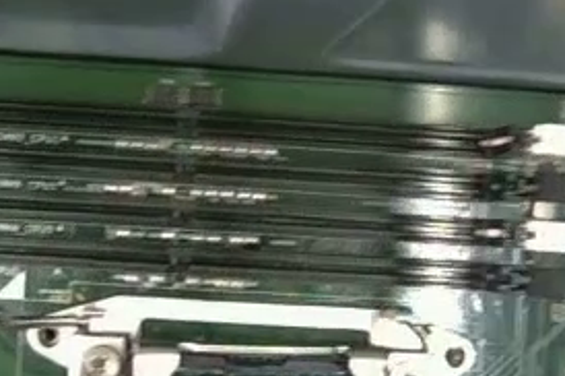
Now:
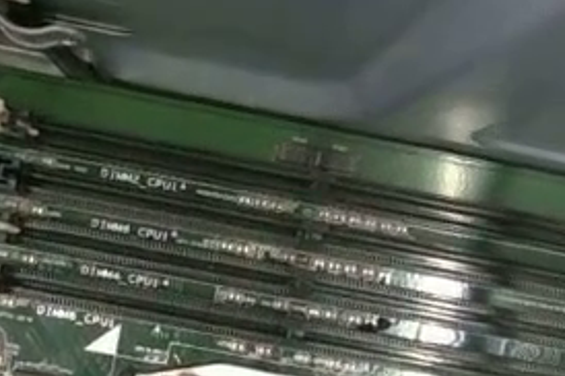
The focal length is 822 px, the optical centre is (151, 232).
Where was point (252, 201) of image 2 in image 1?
[128, 144]
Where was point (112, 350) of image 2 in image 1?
[19, 295]
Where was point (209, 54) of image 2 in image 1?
[61, 15]
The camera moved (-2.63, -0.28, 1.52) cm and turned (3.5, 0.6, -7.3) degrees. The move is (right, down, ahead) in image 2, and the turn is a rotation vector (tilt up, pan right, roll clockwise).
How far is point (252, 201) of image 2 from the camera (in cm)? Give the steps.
Same point in image 1: (128, 144)
Lens distortion: small
Without the rotation = (128, 144) rotated by (-3.5, -0.6, 7.3) degrees = (128, 192)
Disparity in x = 128 - 252 = -124 px
Pixels from centre = 128 - 151 = -23 px
Depth = (focal length * move right - pixels from centre * move ahead) / disparity = (822 * (-2.63) - (-23) * 1.52) / (-124) = (-2161.86 - (-34.96)) / (-124) = -2126.9 / (-124) = 17.2 cm
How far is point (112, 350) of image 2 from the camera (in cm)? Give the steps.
Same point in image 1: (19, 295)
Lens distortion: small
Without the rotation = (19, 295) rotated by (-3.5, -0.6, 7.3) degrees = (-1, 328)
Disparity in x = -1 - 112 = -113 px
Pixels from centre = -1 - 151 = -152 px
Depth = (focal length * move right - pixels from centre * move ahead) / disparity = (822 * (-2.63) - (-152) * 1.52) / (-113) = (-2161.86 - (-231.04)) / (-113) = -1930.82 / (-113) = 17.1 cm
